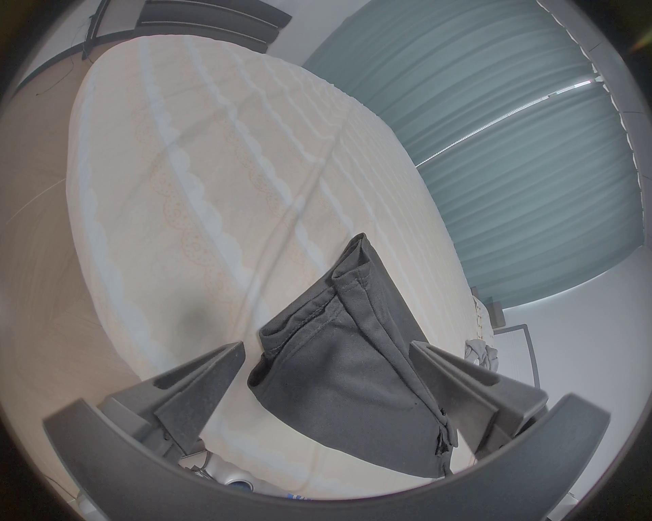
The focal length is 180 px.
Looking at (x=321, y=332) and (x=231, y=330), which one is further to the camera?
(x=321, y=332)

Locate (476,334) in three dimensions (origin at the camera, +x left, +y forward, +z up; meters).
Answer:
(-0.997, 0.882, -0.485)

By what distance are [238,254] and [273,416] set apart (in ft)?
0.387

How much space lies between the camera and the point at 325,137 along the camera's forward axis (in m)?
0.268

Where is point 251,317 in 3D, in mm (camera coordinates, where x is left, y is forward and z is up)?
(49, 112, -39)

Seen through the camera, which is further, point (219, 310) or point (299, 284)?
point (299, 284)

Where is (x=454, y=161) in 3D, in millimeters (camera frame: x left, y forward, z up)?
(-1048, 1104, 801)

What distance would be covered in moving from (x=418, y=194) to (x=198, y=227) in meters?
0.800

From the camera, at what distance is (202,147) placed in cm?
11.6

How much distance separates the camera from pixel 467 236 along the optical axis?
1.305 meters

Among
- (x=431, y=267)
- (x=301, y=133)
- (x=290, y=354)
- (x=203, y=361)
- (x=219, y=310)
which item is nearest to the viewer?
(x=203, y=361)

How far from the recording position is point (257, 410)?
0.088 meters

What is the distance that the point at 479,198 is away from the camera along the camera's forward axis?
1112 mm

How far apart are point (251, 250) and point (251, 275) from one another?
1.9 centimetres

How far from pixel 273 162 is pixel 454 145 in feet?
5.302

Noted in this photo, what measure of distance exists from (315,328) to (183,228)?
0.405ft

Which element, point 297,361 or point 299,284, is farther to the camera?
point 299,284

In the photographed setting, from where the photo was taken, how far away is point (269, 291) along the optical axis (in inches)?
5.02

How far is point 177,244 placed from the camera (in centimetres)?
9.0

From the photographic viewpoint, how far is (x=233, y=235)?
12.0 cm

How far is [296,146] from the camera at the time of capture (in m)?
0.207

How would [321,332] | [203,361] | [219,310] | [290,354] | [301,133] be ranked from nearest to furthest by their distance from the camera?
1. [203,361]
2. [219,310]
3. [290,354]
4. [321,332]
5. [301,133]

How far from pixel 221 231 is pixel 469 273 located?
2.012m
